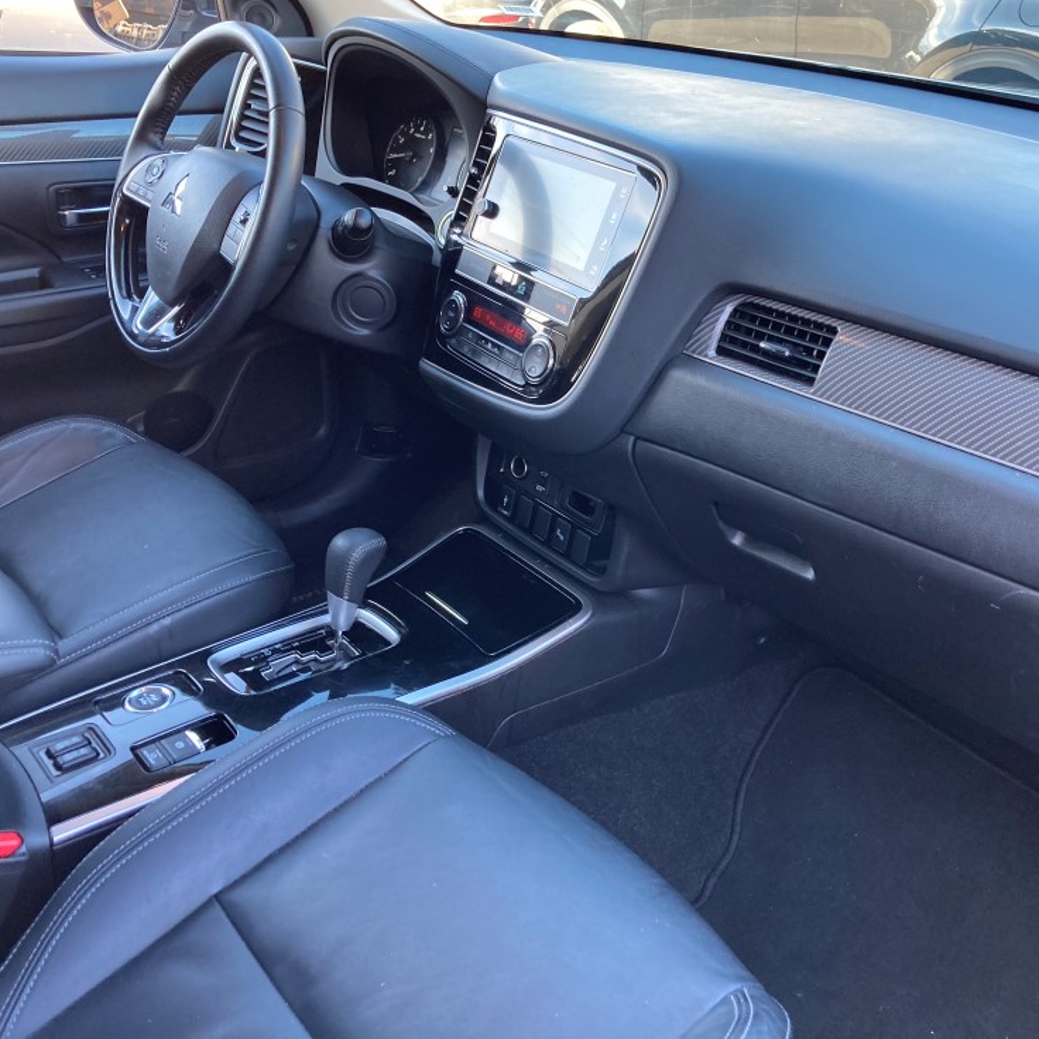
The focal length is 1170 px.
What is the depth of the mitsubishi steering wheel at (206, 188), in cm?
124.7
